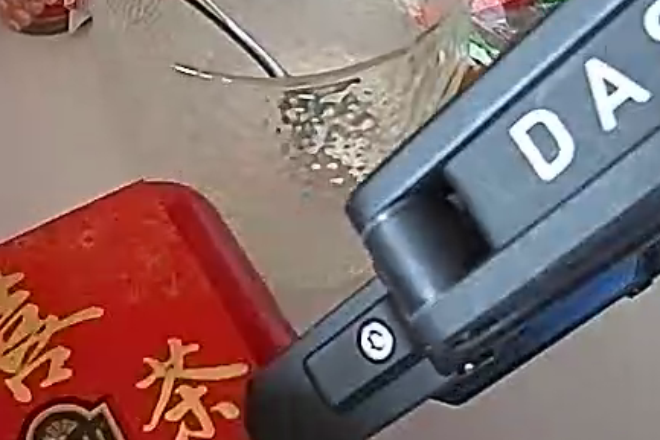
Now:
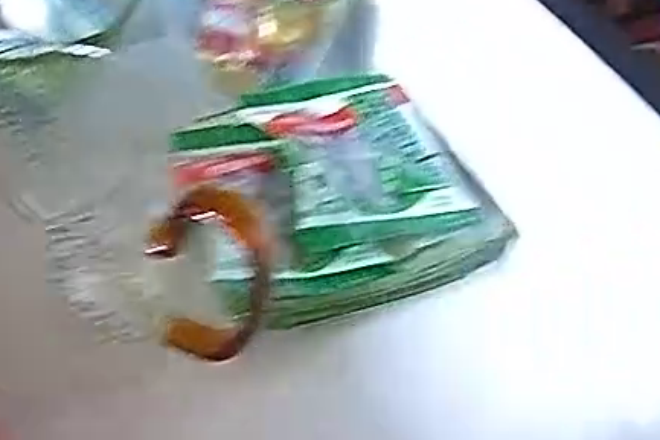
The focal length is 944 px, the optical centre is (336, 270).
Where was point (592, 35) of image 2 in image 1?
out of view
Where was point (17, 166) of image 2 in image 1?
out of view
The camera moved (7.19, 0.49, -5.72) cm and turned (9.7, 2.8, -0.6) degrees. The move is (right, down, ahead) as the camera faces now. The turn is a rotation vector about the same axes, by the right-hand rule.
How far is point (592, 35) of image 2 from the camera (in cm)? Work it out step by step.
Same point in image 1: out of view, so can't triangulate
Depth by eye: about 27.1 cm
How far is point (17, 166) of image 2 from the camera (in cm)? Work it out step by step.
Same point in image 1: out of view, so can't triangulate
Depth by eye: about 31.7 cm
